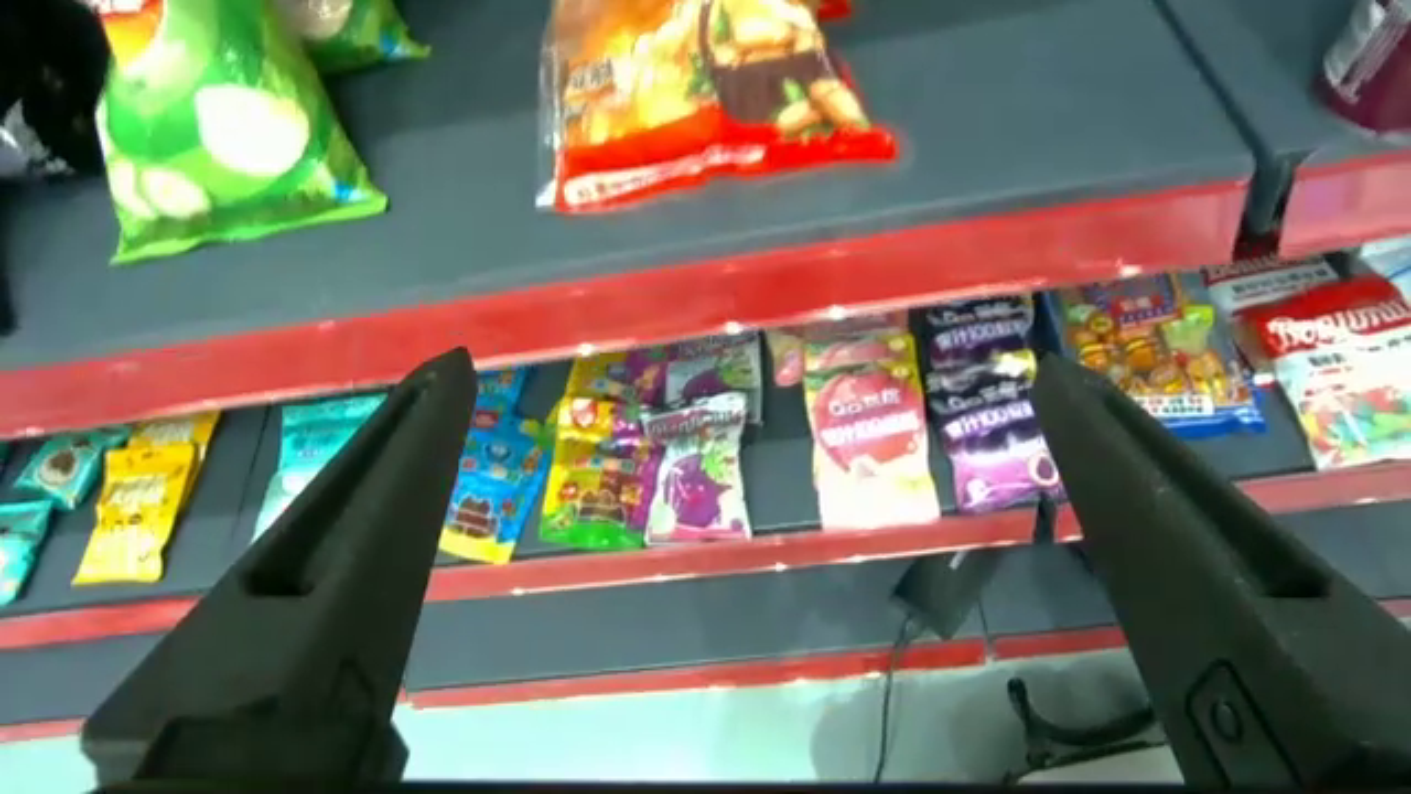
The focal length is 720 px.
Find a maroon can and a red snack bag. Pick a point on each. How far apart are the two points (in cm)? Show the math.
Maroon can: at (1363, 80), depth ~ 31.3 cm
Red snack bag: at (697, 91), depth ~ 34.4 cm
Gap in the image plane ~ 28.9 cm
Depth gap = 34.4 - 31.3 = 3.1 cm
Distance = sqrt(gap in the image plane**2 + depth gap**2) = sqrt(28.9**2 + 3.1**2) = 29.1 cm
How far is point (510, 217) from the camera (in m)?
0.386
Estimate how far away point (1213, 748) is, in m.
0.083
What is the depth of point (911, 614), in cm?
100.1
